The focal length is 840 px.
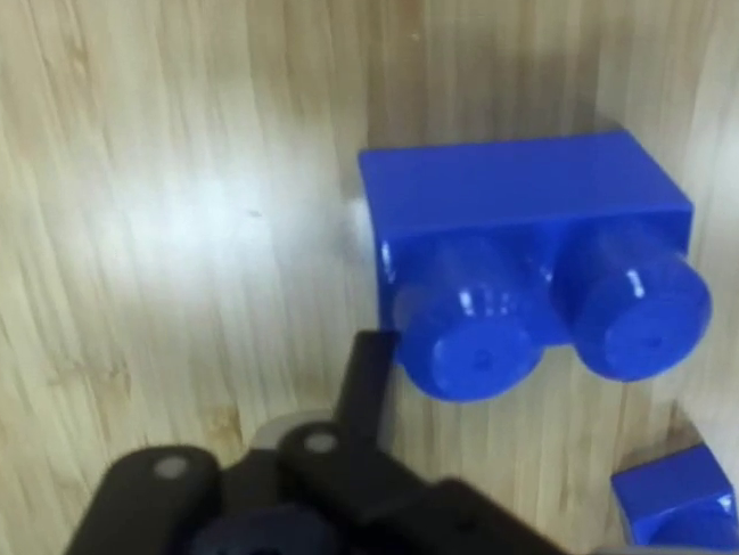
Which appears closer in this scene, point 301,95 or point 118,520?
point 118,520

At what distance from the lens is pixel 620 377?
0.481 feet

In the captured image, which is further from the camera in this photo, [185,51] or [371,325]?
[371,325]

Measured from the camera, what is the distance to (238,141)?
0.604 ft

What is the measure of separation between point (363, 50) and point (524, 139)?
0.041 meters

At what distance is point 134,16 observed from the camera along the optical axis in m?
0.169

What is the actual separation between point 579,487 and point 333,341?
0.094 meters

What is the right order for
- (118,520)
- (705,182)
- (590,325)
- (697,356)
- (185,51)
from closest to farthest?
1. (118,520)
2. (590,325)
3. (185,51)
4. (705,182)
5. (697,356)

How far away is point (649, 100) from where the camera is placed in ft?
0.603

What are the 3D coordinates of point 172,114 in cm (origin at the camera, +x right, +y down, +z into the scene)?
(-4.0, -3.4, 18.0)

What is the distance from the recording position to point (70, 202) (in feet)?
0.623

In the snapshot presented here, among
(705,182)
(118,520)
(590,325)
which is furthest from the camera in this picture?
(705,182)

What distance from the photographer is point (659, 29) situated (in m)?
0.175

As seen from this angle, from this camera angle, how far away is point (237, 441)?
0.230m

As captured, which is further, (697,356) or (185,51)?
(697,356)

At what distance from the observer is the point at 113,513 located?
0.336 feet

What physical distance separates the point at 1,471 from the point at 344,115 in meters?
0.131

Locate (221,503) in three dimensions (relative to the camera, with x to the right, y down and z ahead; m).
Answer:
(-0.019, 0.029, 0.111)

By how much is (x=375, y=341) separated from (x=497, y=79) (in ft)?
0.222

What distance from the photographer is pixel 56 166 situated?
7.30 inches

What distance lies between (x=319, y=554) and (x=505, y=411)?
4.82 inches

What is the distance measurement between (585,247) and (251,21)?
0.081 metres

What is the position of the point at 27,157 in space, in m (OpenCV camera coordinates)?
(-0.070, -0.025, 0.184)
